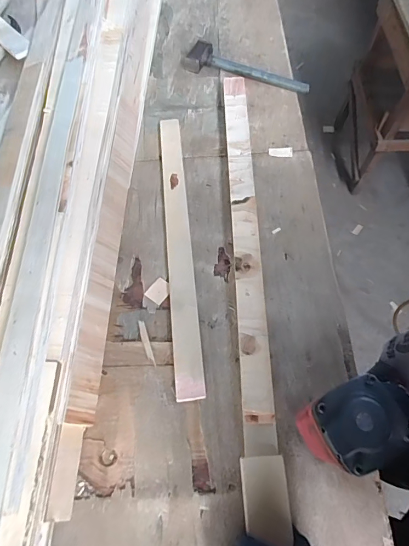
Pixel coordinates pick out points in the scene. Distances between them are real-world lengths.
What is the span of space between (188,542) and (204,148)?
2.380ft

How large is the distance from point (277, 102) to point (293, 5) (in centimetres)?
176.7

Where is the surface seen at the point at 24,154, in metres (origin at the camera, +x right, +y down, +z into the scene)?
(-0.340, -0.223, 0.719)

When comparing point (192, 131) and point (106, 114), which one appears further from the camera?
point (192, 131)

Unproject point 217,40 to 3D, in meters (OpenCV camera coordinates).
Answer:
(0.037, -0.619, 1.000)

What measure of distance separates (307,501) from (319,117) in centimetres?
166.4

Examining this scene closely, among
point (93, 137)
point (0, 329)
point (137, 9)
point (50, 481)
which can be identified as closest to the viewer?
point (50, 481)

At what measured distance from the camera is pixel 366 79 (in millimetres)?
1369

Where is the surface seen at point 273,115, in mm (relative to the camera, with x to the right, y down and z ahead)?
(161, -365, 866)

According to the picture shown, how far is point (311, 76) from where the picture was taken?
6.279 ft

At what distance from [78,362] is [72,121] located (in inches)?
17.67

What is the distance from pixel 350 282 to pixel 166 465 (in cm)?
102.3

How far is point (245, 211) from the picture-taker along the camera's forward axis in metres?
0.71

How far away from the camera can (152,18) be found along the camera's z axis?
3.381ft

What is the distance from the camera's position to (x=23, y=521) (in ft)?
1.45

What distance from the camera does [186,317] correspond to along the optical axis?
64.7 cm

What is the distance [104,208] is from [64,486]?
0.45m

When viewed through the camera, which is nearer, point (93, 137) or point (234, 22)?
point (93, 137)

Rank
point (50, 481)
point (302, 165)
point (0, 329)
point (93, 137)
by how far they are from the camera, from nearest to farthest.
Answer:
point (50, 481) < point (0, 329) < point (93, 137) < point (302, 165)

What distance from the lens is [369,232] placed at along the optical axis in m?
1.43

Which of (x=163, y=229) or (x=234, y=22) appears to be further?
(x=234, y=22)

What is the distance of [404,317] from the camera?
1.25 meters

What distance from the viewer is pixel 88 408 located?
0.56 metres
